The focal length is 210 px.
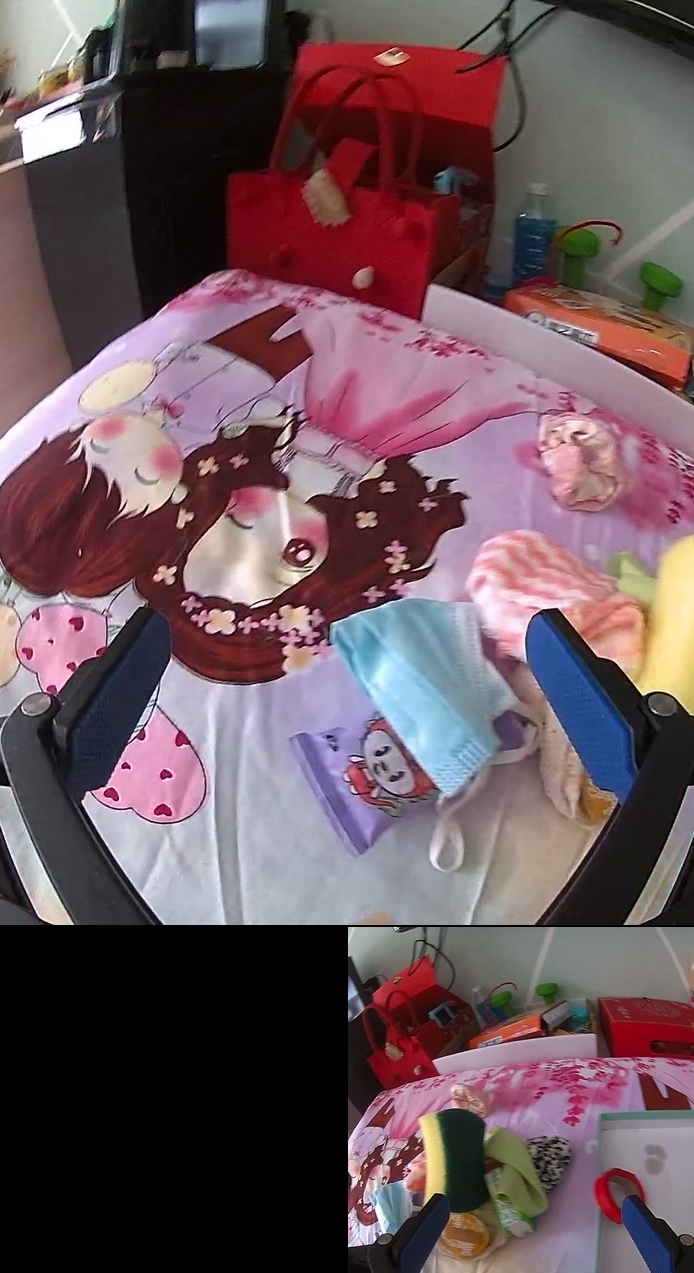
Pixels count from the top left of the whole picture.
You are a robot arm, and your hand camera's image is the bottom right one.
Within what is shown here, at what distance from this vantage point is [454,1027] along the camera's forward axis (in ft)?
2.065

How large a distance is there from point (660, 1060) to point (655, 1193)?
0.277 m

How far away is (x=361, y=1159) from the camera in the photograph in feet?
1.108

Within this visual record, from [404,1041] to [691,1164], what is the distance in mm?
669

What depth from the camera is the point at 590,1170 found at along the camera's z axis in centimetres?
22.1

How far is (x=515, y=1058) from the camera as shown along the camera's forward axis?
1.523 feet

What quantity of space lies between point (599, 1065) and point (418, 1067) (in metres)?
0.489

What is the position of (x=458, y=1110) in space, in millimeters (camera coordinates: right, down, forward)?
(-56, 9, 182)

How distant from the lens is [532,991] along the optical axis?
2.111ft

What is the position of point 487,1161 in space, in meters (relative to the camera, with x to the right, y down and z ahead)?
(-0.036, 0.065, 0.212)

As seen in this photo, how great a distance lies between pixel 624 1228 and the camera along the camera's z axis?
0.508ft

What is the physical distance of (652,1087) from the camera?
290mm

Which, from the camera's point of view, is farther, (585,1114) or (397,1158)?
(397,1158)

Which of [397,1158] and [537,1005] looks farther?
[537,1005]

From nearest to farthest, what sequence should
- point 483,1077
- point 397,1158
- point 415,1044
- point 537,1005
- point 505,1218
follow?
1. point 505,1218
2. point 397,1158
3. point 483,1077
4. point 415,1044
5. point 537,1005

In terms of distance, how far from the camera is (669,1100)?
0.261m

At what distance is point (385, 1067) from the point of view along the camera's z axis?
1.915 feet

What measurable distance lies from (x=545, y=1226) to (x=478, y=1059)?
0.401 metres

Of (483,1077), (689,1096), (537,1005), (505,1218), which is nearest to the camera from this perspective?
(505,1218)

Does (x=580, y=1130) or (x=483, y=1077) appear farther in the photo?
(x=483, y=1077)

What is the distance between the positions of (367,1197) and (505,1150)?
30.1cm

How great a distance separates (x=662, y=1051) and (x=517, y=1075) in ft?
1.130

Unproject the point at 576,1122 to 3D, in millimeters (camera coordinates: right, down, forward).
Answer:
(77, 31, 279)
